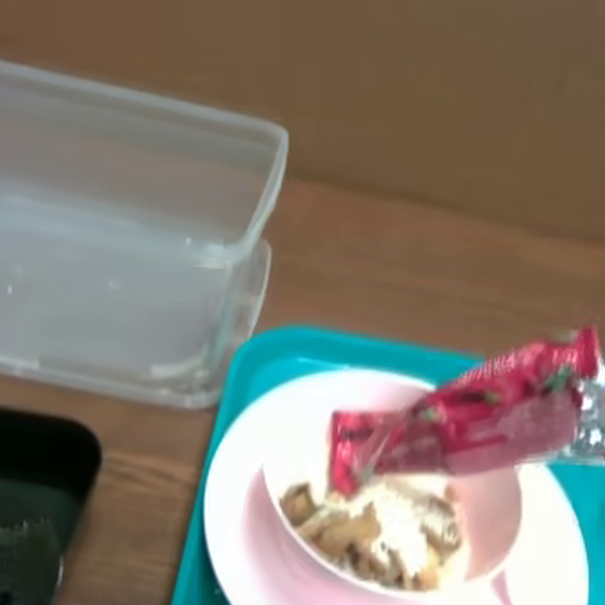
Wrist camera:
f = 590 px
Would a person facing the camera need to reach to their right to get the red wrapper?
Answer: no
Imagine arms parked at each side of the frame. Which arm, left or right, would need to stretch less to reach the red wrapper?
Answer: right
